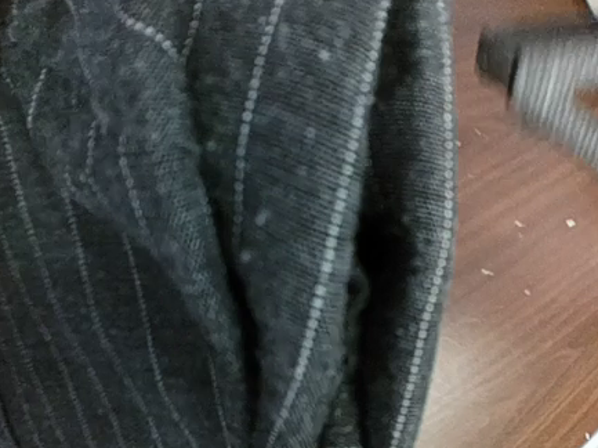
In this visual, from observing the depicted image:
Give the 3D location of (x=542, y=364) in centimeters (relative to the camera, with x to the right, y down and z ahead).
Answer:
(18.2, 10.2, 30.3)

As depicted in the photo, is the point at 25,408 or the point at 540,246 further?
the point at 540,246

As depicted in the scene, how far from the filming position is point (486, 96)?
12.47 inches

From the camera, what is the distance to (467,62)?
31.5cm

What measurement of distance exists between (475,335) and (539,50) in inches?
9.28

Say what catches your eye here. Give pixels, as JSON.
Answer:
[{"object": "shirt", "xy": [160, 280]}]

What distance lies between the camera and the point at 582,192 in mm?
338

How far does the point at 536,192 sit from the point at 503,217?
0.139 feet

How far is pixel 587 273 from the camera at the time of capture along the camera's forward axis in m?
0.330

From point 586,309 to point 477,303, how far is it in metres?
0.121

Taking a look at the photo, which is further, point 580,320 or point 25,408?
point 580,320

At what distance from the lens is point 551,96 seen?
94 millimetres

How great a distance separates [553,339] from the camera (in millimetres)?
309

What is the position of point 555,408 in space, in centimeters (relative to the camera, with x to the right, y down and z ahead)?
(20.0, 14.1, 30.3)

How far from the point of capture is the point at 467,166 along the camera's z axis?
302 mm

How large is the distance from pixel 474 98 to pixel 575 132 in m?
0.236

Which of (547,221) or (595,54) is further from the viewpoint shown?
(547,221)

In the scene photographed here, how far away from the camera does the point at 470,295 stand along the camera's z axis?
290 mm
